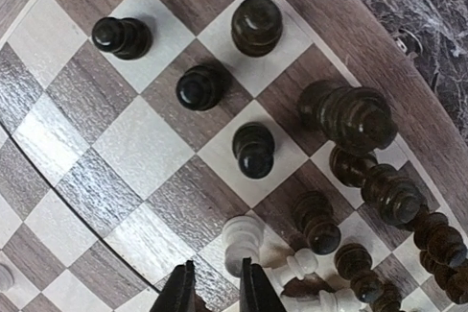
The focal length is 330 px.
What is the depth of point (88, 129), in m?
0.124
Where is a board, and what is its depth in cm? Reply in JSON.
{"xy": [92, 184], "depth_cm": 12.7}
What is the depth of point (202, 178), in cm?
12.3
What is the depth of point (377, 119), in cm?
6.2
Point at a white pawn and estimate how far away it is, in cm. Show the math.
Position in the image: (243, 230)
Edges: (225, 246), (259, 246)
Apparent span = 259 − 225 = 34 px
Real span ≈ 1.3 cm
Distance from the camera = focal length × real span / apparent span = 330 × 1.3 / 34 = 12.6 cm
